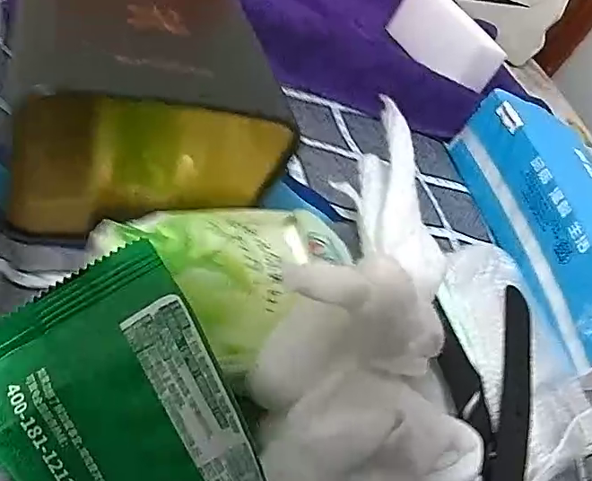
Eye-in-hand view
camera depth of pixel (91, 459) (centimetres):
9.4
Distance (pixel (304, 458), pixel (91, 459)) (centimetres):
5.3
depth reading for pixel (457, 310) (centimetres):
21.3
